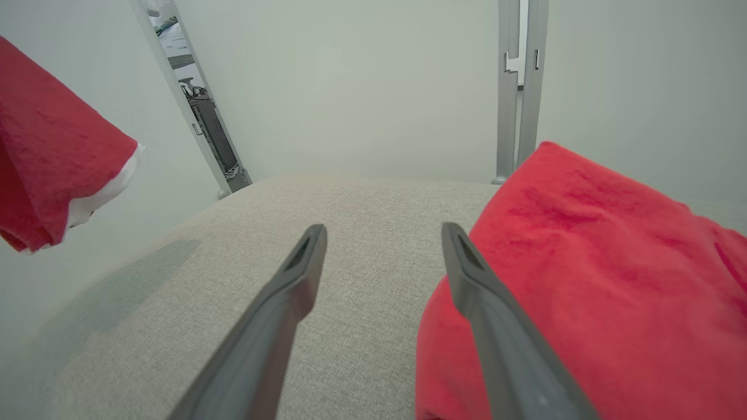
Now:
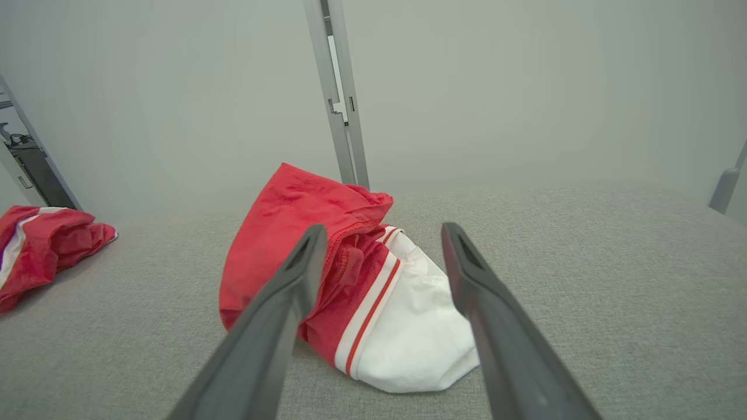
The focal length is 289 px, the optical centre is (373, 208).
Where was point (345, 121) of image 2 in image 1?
[520, 84]
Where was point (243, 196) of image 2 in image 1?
[379, 165]
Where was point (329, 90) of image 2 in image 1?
[508, 39]
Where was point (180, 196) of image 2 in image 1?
[319, 157]
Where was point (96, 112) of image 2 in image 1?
[256, 67]
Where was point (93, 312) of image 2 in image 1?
[237, 287]
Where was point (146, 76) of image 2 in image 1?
[302, 29]
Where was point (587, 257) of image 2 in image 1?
out of view
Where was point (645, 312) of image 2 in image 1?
out of view
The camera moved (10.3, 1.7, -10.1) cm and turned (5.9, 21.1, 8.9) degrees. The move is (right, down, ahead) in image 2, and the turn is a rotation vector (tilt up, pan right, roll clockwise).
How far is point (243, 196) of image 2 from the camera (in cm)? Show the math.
Same point in image 1: (379, 165)
Lens distortion: small
With the camera's turn undone = (379, 165) rotated by (-5.9, -21.1, -8.9) degrees = (264, 202)
Parallax in x = 264 − 243 = 21 px
Pixels from centre = 264 − 373 = -109 px
Depth = (focal length × move right − pixels from centre × move ahead) ÷ parallax = (289 × 10.3 − (-109) × (-10.1)) ÷ 21 = (2976.7 − 1100.9) ÷ 21 = 1875.8 ÷ 21 = 89.3 cm
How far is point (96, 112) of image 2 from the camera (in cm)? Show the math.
Same point in image 1: (256, 67)
Lens distortion: too large to triangulate
Depth ≈ 81.0 cm
